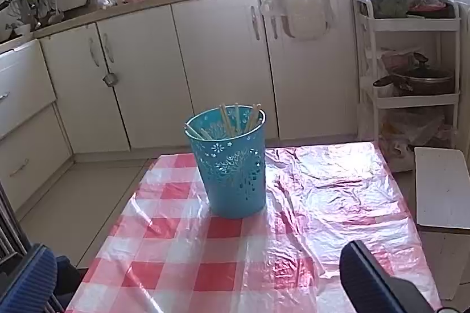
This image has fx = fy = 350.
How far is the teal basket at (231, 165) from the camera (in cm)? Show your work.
Actual span ≈ 10.7 cm
Edge pixels: (197, 163), (264, 163)
Apparent span = 264 - 197 = 67 px
Depth = focal length * actual span / apparent span = 350 * 10.7 / 67 = 55.9 cm
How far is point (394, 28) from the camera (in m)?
0.98
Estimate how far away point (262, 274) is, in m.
0.46
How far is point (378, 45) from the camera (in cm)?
118.3
